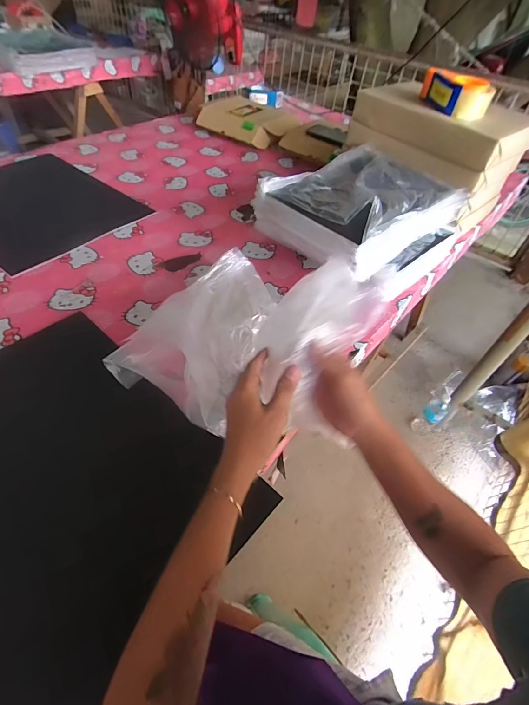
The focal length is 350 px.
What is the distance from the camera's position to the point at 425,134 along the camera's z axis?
0.887 meters

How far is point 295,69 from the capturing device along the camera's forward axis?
5.828 feet

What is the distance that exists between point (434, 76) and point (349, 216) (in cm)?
51.4

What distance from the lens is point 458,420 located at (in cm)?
164.1

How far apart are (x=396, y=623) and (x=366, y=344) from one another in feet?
3.460

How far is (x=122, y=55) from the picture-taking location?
2180 millimetres

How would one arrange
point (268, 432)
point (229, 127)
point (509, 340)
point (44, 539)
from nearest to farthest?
point (268, 432), point (44, 539), point (509, 340), point (229, 127)

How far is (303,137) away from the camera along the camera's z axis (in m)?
1.246

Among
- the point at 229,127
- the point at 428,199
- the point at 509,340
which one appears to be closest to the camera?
the point at 428,199

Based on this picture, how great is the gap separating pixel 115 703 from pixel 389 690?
0.419 meters

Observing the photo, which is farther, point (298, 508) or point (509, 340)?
point (298, 508)

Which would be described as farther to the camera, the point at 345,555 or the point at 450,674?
the point at 345,555

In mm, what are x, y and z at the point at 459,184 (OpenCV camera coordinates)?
(478, -413, 860)

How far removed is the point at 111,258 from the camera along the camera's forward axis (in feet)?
2.624

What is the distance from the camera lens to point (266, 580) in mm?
1192

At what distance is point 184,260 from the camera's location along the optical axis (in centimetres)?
81.0

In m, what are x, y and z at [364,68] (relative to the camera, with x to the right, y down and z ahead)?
(0.443, -1.265, 1.556)

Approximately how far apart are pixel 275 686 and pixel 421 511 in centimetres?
30.5

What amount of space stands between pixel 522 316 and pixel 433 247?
52.5 centimetres

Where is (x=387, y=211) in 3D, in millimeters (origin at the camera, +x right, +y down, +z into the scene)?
(245, -281, 696)

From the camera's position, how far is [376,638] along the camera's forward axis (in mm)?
1135

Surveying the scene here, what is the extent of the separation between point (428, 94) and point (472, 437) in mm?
1400

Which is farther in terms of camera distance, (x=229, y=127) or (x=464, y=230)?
(x=229, y=127)
